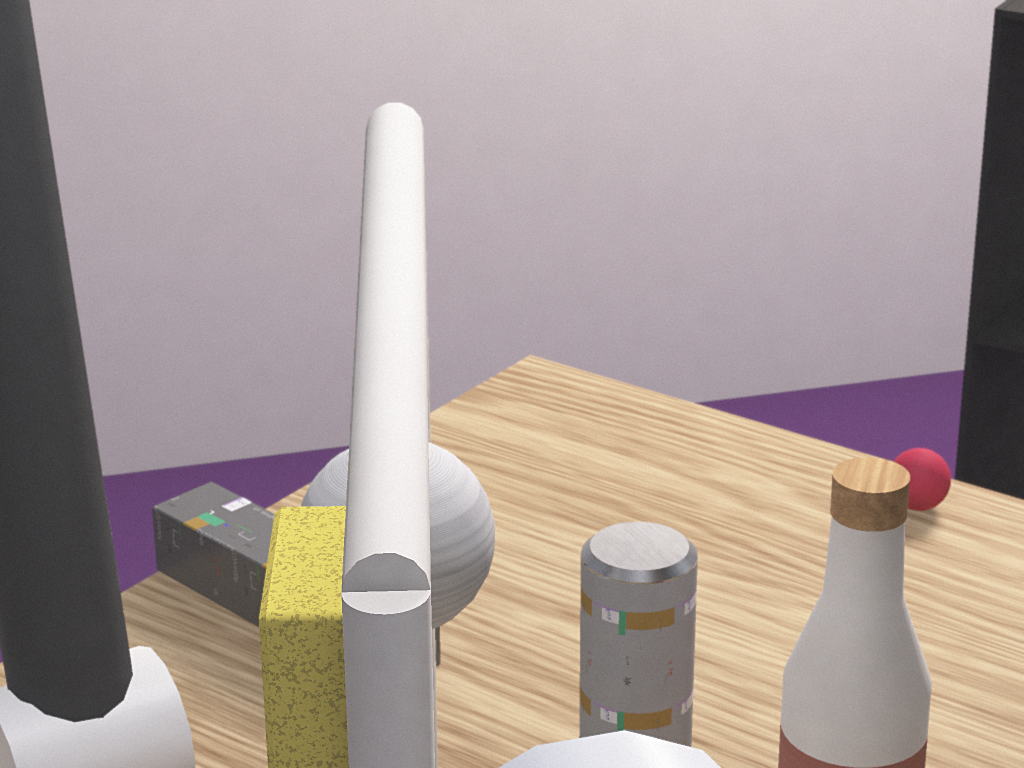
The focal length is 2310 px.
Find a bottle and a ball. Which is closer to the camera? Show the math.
Bottle: at (859, 638), depth ~ 91.1 cm
Ball: at (925, 478), depth ~ 133.6 cm
Compare the depths: 91.1 < 133.6
Closer: bottle
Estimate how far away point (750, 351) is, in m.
3.516
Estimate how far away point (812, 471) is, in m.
1.405
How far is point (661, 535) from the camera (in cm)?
105.7
